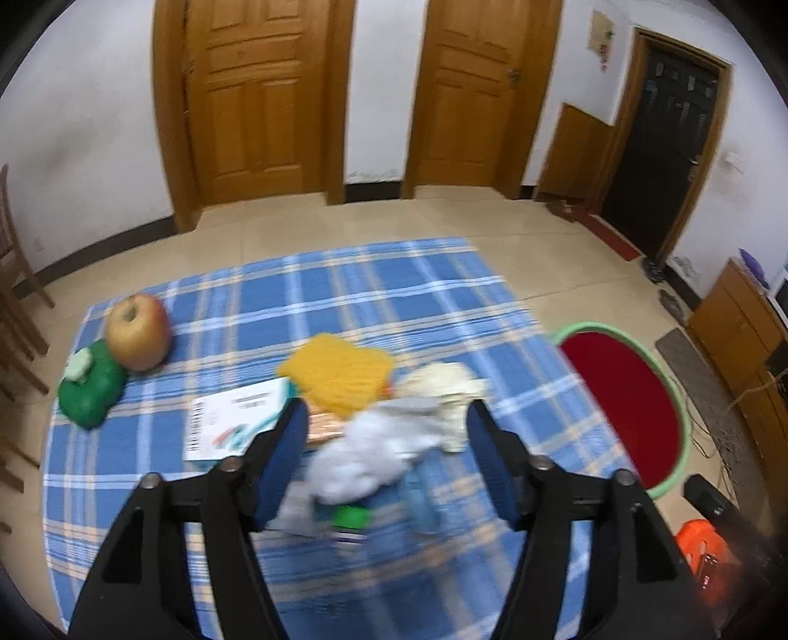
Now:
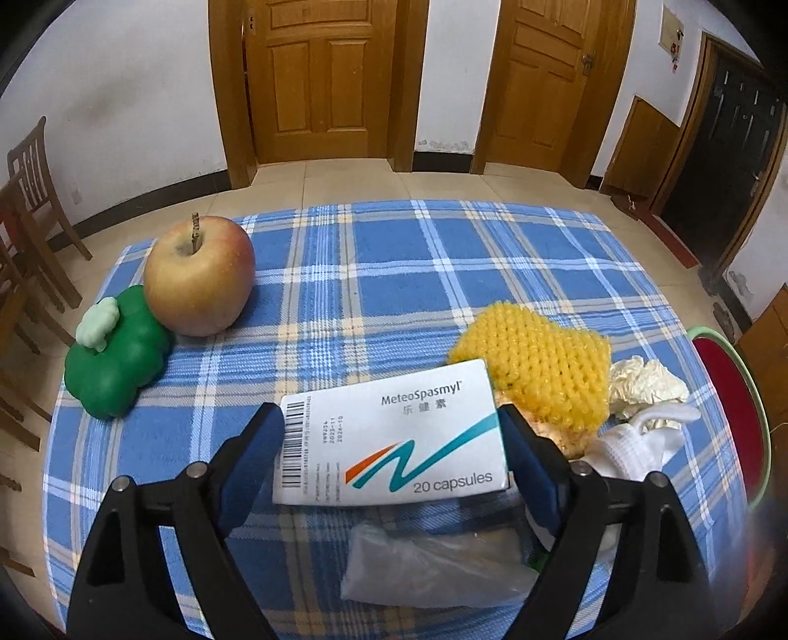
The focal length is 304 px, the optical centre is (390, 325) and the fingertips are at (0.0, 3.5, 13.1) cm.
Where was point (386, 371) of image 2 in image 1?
[245, 385]
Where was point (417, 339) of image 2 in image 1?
[268, 363]
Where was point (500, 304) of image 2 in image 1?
[321, 335]
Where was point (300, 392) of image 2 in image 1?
[196, 400]
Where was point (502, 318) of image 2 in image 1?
[313, 346]
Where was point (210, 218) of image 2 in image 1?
[141, 295]
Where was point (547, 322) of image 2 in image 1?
[347, 346]
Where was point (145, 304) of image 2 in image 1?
[108, 352]
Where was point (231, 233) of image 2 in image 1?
[153, 305]
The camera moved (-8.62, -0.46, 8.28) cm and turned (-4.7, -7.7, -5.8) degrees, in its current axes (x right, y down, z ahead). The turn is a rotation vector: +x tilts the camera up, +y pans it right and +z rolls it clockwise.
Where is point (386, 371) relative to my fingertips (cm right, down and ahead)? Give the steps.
Same point in image 1: (245, 385)
Lens distortion: too large to triangulate
Depth ≈ 15.5 cm
Right of the camera = (x - centre x) * depth / focal length = (386 - 390) * 15.5 / 304 = -0.2 cm
Down from the camera = (y - centre y) * depth / focal length = (371 - 325) * 15.5 / 304 = 2.3 cm
From the fingertips = (right, down, depth) - fingertips = (-0.2, 2.3, 15.5) - (0.0, 3.5, 13.1) = (-0.2, -1.2, 2.4) cm
Between the fingers? no
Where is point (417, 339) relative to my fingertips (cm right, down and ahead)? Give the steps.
Same point in image 1: (268, 363)
Lens distortion: too large to triangulate
Depth ≈ 16.8 cm
Right of the camera = (x - centre x) * depth / focal length = (417 - 390) * 16.8 / 304 = 1.5 cm
Down from the camera = (y - centre y) * depth / focal length = (339 - 325) * 16.8 / 304 = 0.8 cm
From the fingertips = (right, down, depth) - fingertips = (1.5, 0.8, 16.8) - (0.0, 3.5, 13.1) = (1.5, -2.7, 3.7) cm
Between the fingers? no
